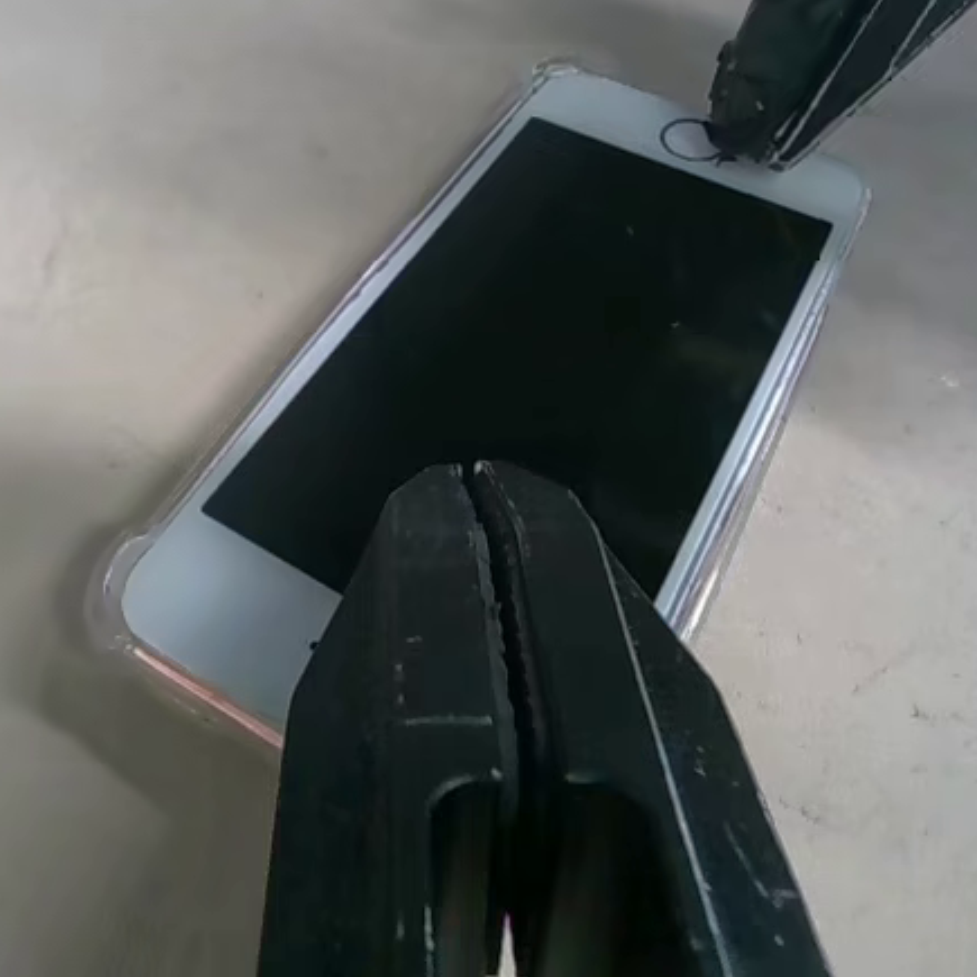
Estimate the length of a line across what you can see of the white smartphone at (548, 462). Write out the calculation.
Physical size ≈ 6.5 cm
Endpoints: (353, 290), (706, 602)
Size in pixels = sqrt((706 - 353)^2 + (602 - 290)^2) = 471 px
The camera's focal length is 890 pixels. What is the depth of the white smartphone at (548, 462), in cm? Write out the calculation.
Distance = focal length * physical size / size in pixels = 890 * 6.5 / 471 = 12.3 cm
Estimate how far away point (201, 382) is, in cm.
11.9
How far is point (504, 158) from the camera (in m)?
0.146
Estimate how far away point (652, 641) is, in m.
0.067
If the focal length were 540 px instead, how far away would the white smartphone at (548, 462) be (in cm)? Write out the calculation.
Distance = focal length * physical size / size in pixels = 540 * 6.5 / 471 = 7.5 cm
